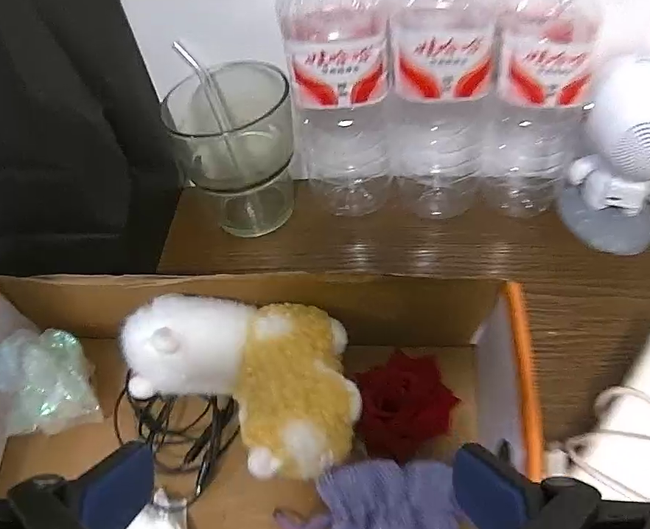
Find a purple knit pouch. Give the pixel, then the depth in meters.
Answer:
(386,527), 0.244 meters

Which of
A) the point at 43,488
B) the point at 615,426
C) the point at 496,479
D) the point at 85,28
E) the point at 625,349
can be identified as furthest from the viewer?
the point at 625,349

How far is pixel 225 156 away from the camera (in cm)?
33.3

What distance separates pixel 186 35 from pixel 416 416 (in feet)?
0.939

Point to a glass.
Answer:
[235,151]

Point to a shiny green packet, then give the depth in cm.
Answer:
(43, 380), 28.6 cm

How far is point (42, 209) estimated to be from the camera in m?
0.322

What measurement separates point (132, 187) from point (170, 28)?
0.114 meters

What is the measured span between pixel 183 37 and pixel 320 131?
0.120 meters

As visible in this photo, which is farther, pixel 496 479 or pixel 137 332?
pixel 137 332

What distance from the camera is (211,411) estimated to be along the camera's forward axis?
305mm

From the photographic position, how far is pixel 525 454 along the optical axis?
0.722 ft

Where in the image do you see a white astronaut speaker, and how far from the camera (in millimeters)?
[629,136], 296 millimeters

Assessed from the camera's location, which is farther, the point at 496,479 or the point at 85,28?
the point at 85,28

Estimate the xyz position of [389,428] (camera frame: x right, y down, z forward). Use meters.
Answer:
(0.033, 0.083, 0.270)

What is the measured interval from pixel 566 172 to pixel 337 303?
0.205 m

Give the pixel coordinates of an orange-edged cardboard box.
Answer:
(519, 350)

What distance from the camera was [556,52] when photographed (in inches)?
10.87

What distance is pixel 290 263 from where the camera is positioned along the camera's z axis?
15.32 inches

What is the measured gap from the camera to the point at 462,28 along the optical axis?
27.8 centimetres

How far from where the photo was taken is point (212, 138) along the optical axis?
31.8 centimetres

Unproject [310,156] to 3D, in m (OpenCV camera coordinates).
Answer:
(-0.009, -0.073, 0.368)
